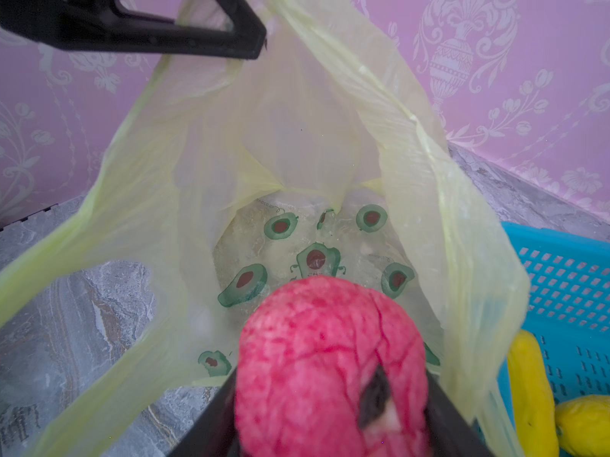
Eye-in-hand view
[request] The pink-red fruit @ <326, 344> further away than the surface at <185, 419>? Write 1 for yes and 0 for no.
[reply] 0
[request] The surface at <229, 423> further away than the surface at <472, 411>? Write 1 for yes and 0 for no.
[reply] 0
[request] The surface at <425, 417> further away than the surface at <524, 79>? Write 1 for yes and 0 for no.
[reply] 0
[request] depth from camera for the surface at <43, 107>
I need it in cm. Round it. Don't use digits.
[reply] Forty-two centimetres.
